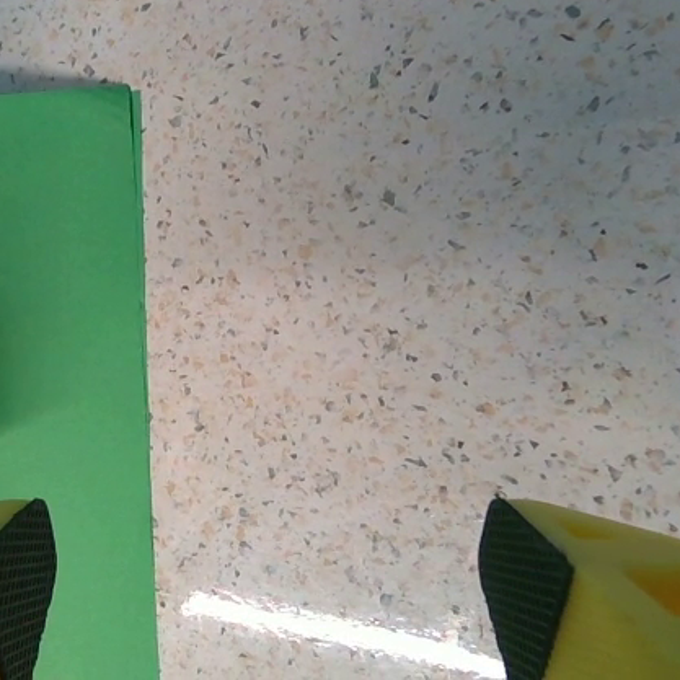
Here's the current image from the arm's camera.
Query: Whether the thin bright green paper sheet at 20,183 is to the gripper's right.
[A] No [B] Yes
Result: [A]
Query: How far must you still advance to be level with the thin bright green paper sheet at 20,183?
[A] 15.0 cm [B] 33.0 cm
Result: [A]
